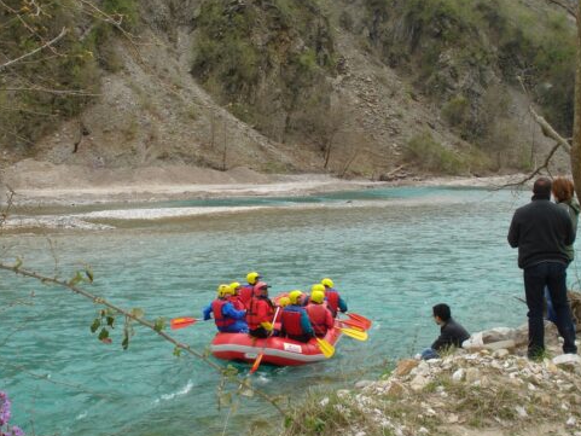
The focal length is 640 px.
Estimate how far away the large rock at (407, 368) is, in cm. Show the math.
Edges: (395, 376), (415, 358)
Real size ≈ 26.8 cm
Apparent size = √((415 - 395)² + (376 - 358)²) = 27 px
Distance from the camera = focal length × real size / apparent size = 640 × 26.8 / 27 = 635.3 cm
